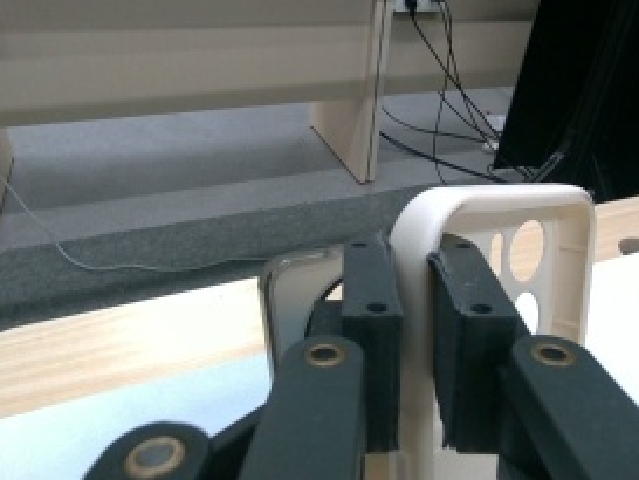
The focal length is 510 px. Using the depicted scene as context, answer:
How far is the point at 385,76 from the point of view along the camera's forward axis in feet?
5.35

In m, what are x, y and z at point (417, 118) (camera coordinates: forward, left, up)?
(2.313, -0.456, 0.562)

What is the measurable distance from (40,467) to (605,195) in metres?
1.53

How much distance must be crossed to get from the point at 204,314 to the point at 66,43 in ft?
4.04

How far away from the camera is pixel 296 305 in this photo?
0.537 ft

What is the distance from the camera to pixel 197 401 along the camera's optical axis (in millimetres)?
295

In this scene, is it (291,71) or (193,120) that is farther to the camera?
(193,120)

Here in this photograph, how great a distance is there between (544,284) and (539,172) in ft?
4.90

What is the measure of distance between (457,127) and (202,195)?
1.17 meters

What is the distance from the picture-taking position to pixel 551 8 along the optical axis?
125.4 cm

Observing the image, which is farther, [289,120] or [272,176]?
[289,120]

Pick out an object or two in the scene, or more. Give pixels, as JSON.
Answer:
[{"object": "beige phone case", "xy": [509, 249]}]

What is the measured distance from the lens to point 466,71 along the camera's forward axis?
5.548 feet

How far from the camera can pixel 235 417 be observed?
284 millimetres

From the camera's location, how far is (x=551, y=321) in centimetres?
15.1

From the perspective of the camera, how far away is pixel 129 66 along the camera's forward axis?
141.6 centimetres

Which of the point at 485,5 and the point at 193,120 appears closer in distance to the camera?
the point at 485,5

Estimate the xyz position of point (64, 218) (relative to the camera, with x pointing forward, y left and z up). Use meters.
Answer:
(1.658, 0.793, 0.066)
